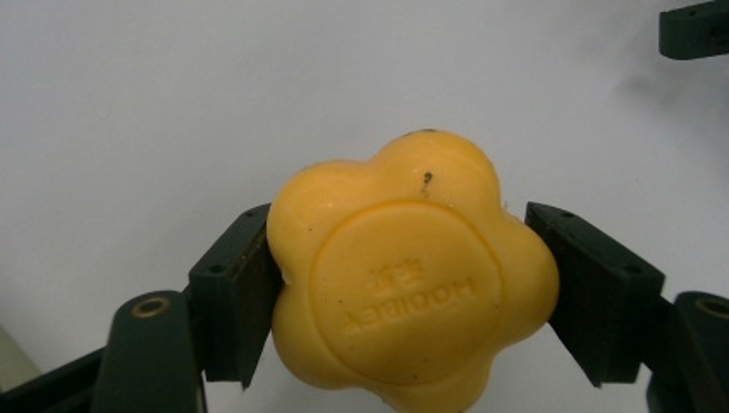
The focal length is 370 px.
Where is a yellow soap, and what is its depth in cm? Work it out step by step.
Location: (422, 277)
Endpoints: (286, 280), (553, 263)
Apparent span = sqrt((553 - 286)**2 + (280 - 263)**2) = 268 px
Physical span ~ 5.4 cm
Distance = focal length * physical span / apparent span = 370 * 5.4 / 268 = 7.5 cm
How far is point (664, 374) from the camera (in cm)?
6.2
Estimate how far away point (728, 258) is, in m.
0.157
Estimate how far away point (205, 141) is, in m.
0.173
